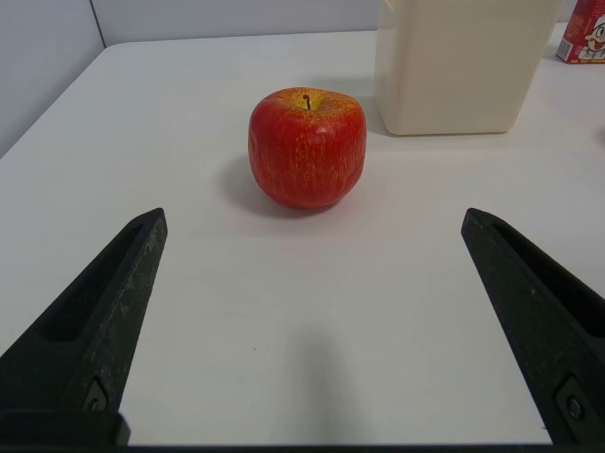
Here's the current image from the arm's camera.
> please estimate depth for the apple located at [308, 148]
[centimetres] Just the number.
22.7
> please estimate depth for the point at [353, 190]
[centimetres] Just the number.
29.1
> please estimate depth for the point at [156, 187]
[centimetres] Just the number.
29.5
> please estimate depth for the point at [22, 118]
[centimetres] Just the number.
37.8
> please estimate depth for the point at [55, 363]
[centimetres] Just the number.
6.7
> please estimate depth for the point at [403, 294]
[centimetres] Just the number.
21.9
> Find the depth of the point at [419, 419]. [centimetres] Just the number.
16.9
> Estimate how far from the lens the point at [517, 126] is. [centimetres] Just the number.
36.1
